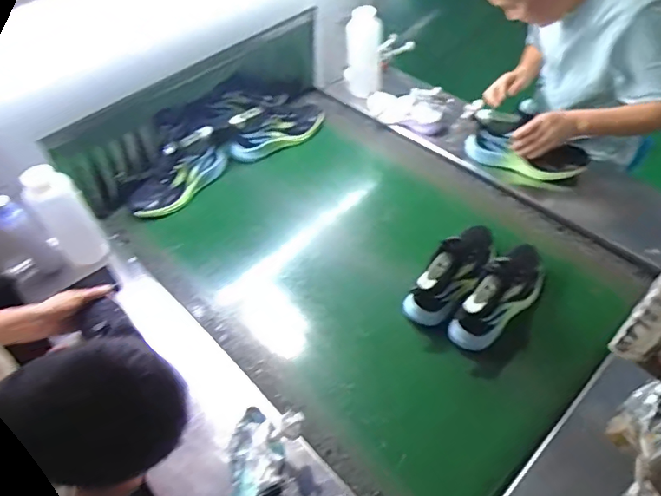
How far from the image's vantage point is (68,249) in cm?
122.5

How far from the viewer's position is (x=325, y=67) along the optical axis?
1.538m

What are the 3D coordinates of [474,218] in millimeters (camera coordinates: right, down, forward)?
(355, -74, 1229)

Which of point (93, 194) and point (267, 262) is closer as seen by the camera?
point (93, 194)

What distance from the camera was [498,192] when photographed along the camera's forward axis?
124.1cm

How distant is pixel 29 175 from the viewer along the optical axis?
3.454 ft

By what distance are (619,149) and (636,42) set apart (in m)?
0.334

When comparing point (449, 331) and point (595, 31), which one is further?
point (595, 31)

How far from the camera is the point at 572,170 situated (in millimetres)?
1228

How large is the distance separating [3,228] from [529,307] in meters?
1.158

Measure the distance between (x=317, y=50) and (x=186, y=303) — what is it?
32.19 inches

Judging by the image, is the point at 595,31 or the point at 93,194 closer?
the point at 595,31

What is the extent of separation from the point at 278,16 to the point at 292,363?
90.9cm

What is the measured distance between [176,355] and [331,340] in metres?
0.486

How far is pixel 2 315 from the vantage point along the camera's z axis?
0.931 metres

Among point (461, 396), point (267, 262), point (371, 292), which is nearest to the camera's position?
point (461, 396)

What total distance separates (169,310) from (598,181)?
3.790ft

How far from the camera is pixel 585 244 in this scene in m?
1.179

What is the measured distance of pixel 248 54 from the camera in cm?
136.8

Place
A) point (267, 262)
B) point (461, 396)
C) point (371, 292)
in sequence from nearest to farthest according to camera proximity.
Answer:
point (461, 396)
point (371, 292)
point (267, 262)

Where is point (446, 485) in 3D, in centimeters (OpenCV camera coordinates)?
(19.7, 40.3, 84.5)

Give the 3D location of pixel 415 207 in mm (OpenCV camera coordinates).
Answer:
(211, -101, 1242)

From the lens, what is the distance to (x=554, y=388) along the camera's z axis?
92.8cm
